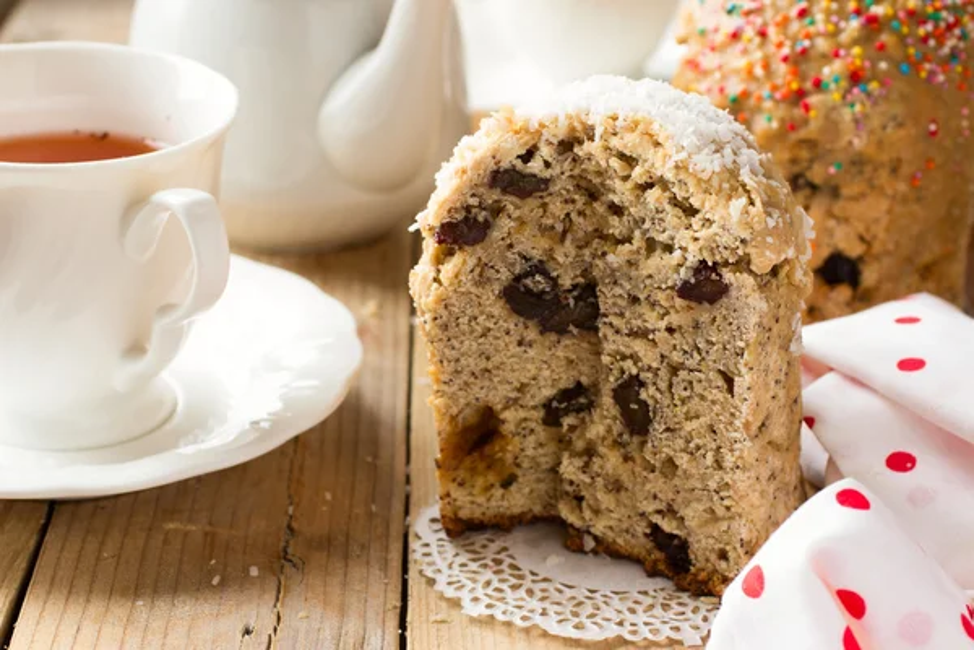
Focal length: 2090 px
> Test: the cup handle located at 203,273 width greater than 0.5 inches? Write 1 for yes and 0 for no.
1
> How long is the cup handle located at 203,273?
Roughly 1.8 inches.
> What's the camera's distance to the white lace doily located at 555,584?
Roughly 19.2 inches.
